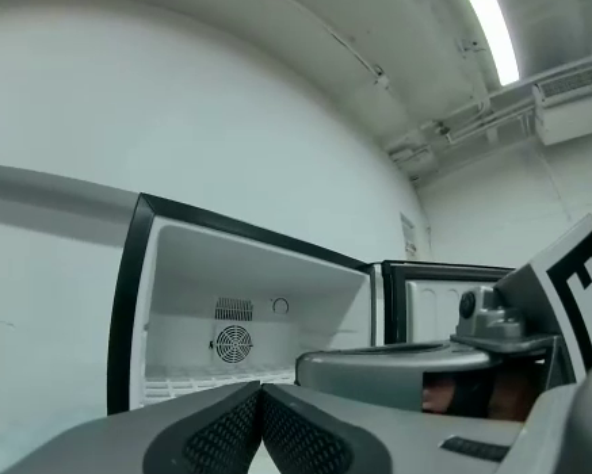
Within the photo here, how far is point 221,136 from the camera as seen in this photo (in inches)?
34.43

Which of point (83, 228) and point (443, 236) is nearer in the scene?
point (83, 228)

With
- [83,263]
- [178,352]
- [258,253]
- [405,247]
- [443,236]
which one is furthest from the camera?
[443,236]

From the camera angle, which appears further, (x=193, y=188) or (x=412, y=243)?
(x=412, y=243)

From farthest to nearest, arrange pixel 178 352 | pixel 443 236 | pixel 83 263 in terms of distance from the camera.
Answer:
1. pixel 443 236
2. pixel 83 263
3. pixel 178 352

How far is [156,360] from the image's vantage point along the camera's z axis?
27.0cm

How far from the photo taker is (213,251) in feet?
0.814

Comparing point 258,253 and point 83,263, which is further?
point 83,263

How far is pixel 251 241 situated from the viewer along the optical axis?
0.790ft

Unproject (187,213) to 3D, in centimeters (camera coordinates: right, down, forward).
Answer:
(-11.5, -2.9, 20.4)

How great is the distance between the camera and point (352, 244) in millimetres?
1244

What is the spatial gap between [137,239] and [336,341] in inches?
15.33

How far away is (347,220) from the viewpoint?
1.289 meters

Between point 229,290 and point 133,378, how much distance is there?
0.934 ft

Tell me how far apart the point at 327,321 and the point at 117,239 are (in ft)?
2.394

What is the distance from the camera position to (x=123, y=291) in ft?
0.464

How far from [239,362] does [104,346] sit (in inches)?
18.74

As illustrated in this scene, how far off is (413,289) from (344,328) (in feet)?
0.498

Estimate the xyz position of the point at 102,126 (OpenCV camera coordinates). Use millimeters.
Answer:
(-674, -446, 530)

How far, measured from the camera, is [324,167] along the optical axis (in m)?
1.338

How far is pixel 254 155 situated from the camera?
3.170 feet

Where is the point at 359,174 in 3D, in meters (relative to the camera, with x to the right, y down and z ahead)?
(0.506, -0.506, 1.634)

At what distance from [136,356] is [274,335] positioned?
34.5 centimetres
